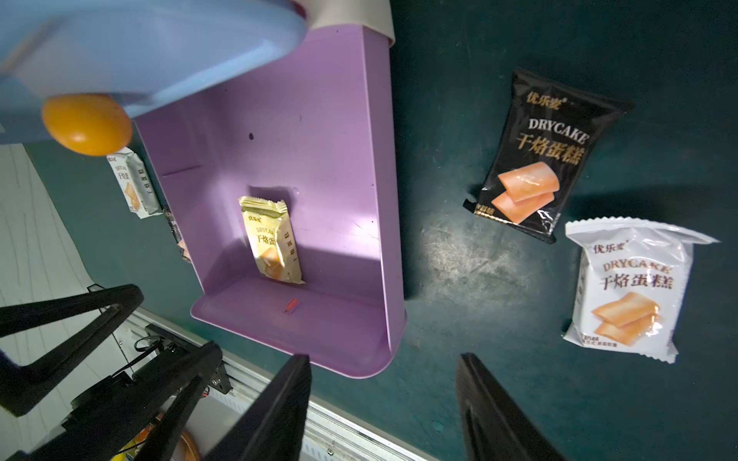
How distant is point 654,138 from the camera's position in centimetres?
12.5

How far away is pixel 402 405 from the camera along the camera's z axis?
0.269 metres

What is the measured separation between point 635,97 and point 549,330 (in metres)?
0.136

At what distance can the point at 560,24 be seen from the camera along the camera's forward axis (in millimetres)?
125

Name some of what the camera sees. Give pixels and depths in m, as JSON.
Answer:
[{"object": "orange knob", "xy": [86, 124], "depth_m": 0.099}]

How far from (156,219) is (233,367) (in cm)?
22.8

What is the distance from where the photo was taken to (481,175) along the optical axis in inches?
6.36

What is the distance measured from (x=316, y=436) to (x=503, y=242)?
0.363 m

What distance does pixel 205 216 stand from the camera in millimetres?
246

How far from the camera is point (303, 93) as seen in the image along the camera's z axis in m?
0.192

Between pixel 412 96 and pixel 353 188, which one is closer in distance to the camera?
pixel 412 96

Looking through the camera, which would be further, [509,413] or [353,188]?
[353,188]

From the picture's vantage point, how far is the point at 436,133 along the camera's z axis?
0.537ft

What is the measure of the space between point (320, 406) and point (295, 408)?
30.1cm

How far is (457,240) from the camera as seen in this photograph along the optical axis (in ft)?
0.596

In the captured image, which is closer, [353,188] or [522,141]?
[522,141]

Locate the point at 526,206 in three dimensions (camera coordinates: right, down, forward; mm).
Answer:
(83, -10, 141)

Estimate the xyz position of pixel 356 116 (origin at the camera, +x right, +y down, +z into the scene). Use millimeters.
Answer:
(-11, -72, 181)
